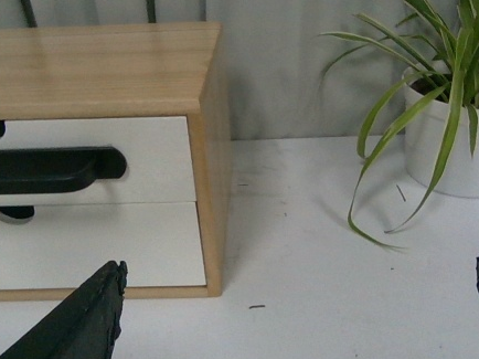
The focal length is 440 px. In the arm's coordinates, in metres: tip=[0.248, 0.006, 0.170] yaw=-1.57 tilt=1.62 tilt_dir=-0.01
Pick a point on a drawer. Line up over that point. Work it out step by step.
Drawer: pixel (155, 151)
Spot straight below the gripper: below the picture
Offset right in the picture ≈ -0.082 m
Offset up in the picture ≈ 0.224 m
Picture right, in the arm's axes = (cos(yaw), sin(yaw)) = (cos(-1.57), sin(-1.57)) = (0.001, -1.000)
Picture up, in the arm's axes = (-sin(yaw), cos(yaw)) = (1.000, 0.001)
Move = offset right · picture right + offset up · picture up = -0.082 · (0.001, -1.000) + 0.224 · (1.000, 0.001) = (0.224, 0.082) m
Target = tip + move = (0.248, 0.006) + (0.224, 0.082) = (0.472, 0.088) m
Length of the move = √(0.224² + 0.082²) = 0.239 m
Lined up to begin with (within 0.02 m)? 0.239 ≥ 0.02, so no
